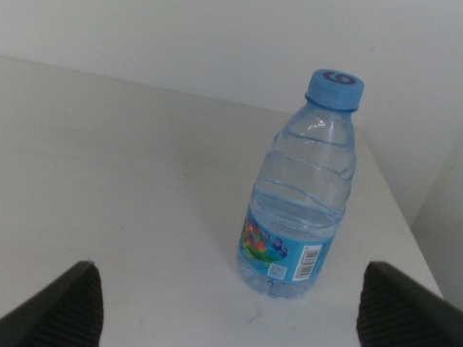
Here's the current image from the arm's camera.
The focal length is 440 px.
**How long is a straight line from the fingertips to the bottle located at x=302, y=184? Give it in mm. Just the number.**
158

